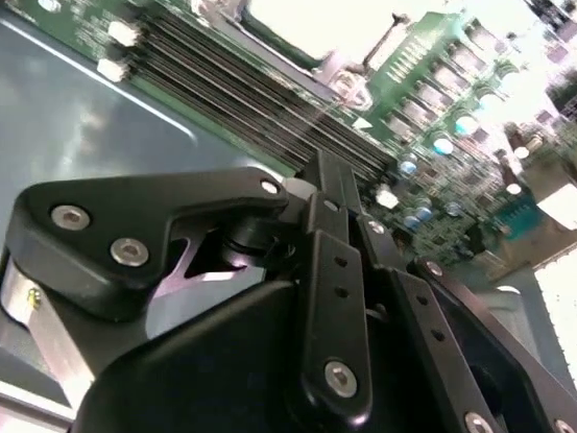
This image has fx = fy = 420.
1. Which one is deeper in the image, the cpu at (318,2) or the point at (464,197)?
the point at (464,197)
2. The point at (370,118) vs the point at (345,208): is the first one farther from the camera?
yes
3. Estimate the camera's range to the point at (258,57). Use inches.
7.6 inches
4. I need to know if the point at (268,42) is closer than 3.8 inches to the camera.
no
